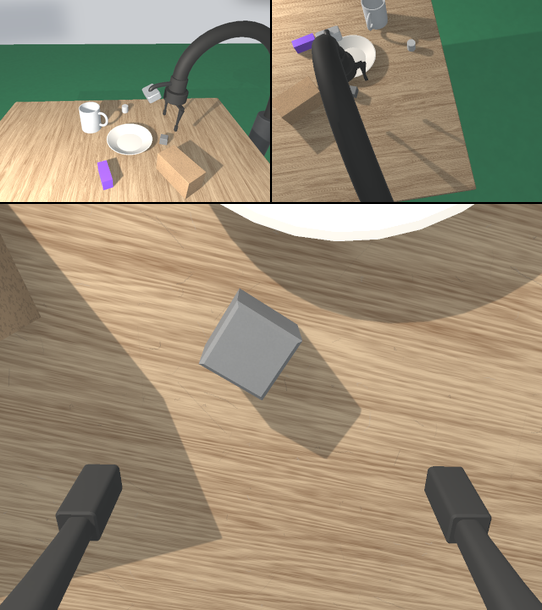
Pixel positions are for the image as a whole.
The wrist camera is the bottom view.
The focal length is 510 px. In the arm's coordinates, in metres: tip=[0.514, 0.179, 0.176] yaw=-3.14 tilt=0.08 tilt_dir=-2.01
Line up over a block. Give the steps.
Block: at (251, 344)
Going straight down, the gripper lands at: (267, 373)
Error right in the picture ≈ -0.007 m
Error up in the picture ≈ 0.021 m
Picture right, in the arm's axes = (cos(yaw), sin(yaw)) = (cos(-3.14), sin(-3.14)) = (-1.000, -0.002)
Picture up, in the arm's axes = (-sin(yaw), cos(yaw)) = (0.002, -1.000)
Move = error right × picture right + error up × picture up = -0.007 × (-1.000, -0.002) + 0.021 × (0.002, -1.000) = (0.007, -0.021) m
Goal = tip + move = (0.514, 0.179) + (0.007, -0.021) = (0.521, 0.158) m
Distance to move = √(0.007² + (-0.021)²) = 0.022 m
Already lined up (within 0.02 m)? 0.022 ≥ 0.02, so no
